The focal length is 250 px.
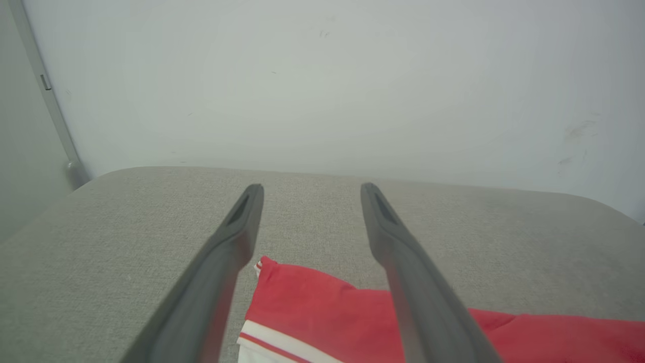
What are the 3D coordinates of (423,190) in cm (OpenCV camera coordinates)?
(19.5, 3.6, 47.3)

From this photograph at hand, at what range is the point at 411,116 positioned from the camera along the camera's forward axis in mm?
629

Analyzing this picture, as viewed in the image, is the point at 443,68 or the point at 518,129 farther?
the point at 518,129

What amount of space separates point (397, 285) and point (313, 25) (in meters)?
0.579

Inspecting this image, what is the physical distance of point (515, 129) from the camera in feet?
2.133

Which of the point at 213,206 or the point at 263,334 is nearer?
the point at 263,334

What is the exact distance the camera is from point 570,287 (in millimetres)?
288

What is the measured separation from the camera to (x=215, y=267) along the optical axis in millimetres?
67

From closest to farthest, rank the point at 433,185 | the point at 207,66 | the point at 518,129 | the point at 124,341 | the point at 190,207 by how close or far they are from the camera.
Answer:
the point at 124,341, the point at 190,207, the point at 433,185, the point at 207,66, the point at 518,129

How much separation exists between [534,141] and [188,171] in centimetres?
86.9

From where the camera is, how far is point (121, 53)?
55.2 centimetres

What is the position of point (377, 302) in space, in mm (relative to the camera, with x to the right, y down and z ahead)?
(54, 127, 237)

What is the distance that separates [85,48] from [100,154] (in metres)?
0.282

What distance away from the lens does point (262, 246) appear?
0.998ft

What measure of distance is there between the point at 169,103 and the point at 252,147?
227mm

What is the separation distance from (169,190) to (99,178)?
0.551ft

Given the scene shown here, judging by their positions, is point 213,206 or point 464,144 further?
point 464,144

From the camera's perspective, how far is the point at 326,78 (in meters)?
0.584

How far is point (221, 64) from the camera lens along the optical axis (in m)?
0.567

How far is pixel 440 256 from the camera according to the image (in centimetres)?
31.5

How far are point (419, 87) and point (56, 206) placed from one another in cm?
72.4

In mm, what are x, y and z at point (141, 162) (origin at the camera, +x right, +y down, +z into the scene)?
(-508, -26, 690)

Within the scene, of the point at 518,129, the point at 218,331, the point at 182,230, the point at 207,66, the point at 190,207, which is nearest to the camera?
the point at 218,331
